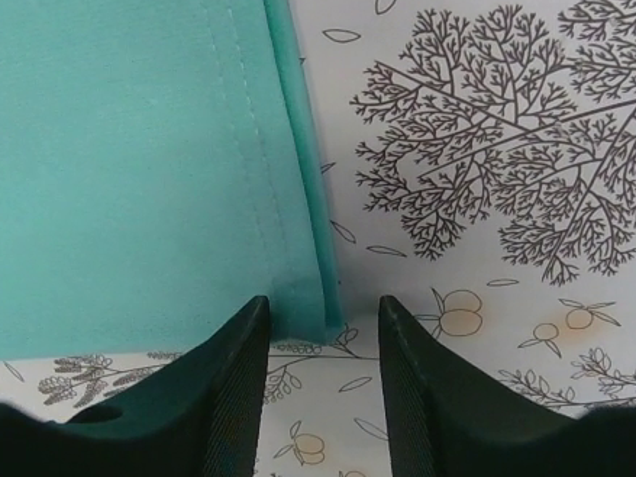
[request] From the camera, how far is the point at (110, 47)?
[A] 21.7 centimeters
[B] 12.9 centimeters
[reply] [B] 12.9 centimeters
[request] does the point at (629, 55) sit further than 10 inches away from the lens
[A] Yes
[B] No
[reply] [B] No
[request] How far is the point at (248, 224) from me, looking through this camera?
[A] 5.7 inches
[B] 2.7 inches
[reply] [A] 5.7 inches
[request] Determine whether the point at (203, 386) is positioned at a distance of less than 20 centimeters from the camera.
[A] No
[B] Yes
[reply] [B] Yes
